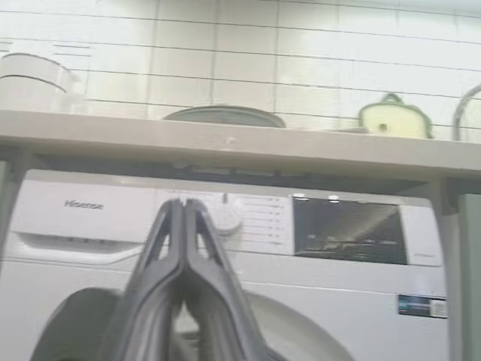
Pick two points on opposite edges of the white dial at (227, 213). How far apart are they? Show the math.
Physical size ~ 5.2 cm
Endpoints: (219, 196), (235, 231)
Size in the image = sqrt((235 - 219)**2 + (231 - 196)**2) = 38 px
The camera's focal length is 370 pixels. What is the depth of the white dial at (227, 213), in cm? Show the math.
Distance from the camera = focal length * physical size / size in the image = 370 * 5.2 / 38 = 50.6 cm
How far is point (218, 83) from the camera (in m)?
1.088
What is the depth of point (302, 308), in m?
0.491
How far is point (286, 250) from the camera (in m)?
0.508
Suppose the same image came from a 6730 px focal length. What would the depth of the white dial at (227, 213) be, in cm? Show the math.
Distance from the camera = focal length * physical size / size in the image = 6730 * 5.2 / 38 = 920.9 cm
